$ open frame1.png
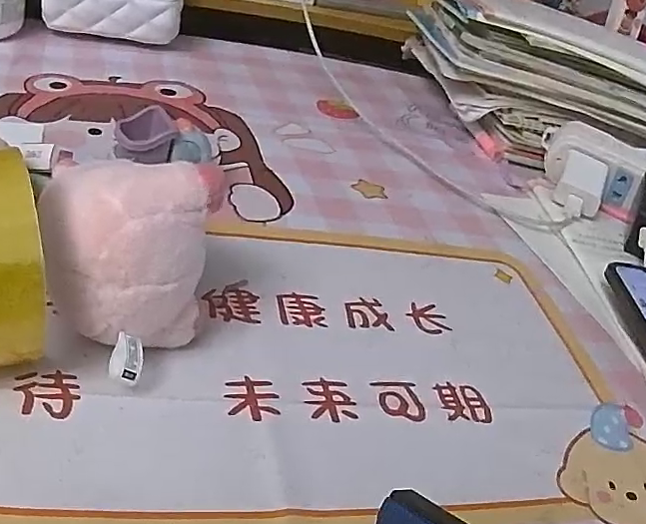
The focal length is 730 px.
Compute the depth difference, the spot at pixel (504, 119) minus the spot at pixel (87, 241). 353 mm
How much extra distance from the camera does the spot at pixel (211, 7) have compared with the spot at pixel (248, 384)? 395 mm
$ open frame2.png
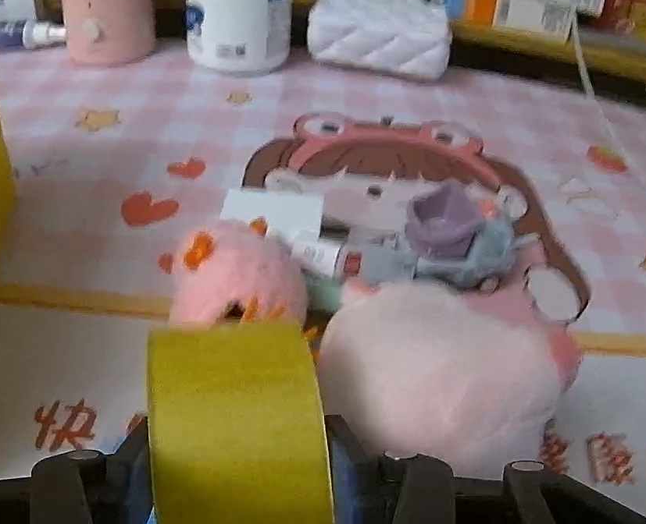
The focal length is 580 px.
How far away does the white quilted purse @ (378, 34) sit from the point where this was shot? 472 mm
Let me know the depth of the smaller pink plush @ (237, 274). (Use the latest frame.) 218 mm
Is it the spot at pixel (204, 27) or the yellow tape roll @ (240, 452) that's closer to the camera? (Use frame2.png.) the yellow tape roll @ (240, 452)
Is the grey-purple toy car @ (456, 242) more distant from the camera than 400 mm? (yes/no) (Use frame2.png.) no
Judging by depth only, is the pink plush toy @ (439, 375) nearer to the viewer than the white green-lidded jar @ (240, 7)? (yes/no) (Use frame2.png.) yes
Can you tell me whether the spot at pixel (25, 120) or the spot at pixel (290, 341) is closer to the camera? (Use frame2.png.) the spot at pixel (290, 341)
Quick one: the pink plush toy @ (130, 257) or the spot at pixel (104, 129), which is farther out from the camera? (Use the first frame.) the spot at pixel (104, 129)
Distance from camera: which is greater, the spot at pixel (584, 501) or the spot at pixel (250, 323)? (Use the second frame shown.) the spot at pixel (250, 323)
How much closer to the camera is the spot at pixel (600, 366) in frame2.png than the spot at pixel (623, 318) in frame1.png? 203 mm
